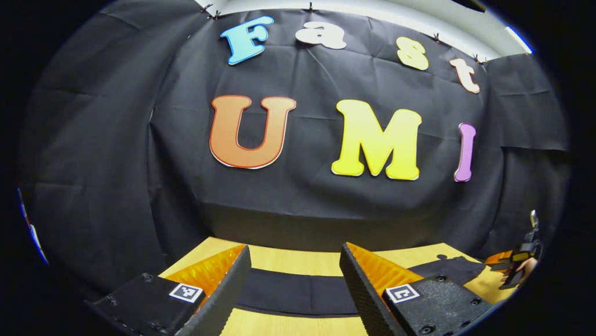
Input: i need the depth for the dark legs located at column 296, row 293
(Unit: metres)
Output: approximately 0.356 metres
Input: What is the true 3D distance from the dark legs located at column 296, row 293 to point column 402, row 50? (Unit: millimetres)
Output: approximately 1151 millimetres
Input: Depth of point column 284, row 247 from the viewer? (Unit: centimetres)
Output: approximately 63.1 centimetres
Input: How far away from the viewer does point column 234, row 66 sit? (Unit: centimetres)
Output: approximately 67.2 centimetres
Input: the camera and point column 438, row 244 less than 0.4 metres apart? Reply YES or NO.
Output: NO
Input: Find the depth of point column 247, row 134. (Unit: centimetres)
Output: approximately 63.4 centimetres
